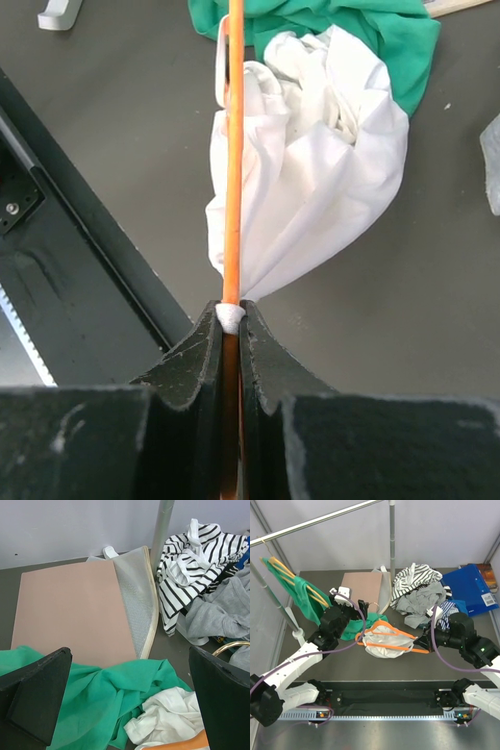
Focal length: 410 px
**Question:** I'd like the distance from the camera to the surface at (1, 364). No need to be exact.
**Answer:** 17 inches

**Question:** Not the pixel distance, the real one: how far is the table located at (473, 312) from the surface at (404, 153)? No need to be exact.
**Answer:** 5 inches

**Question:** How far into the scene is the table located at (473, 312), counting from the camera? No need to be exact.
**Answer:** 13 inches

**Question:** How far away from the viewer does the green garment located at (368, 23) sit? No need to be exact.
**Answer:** 14 inches

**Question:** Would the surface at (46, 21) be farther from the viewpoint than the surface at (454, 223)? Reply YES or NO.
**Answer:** YES

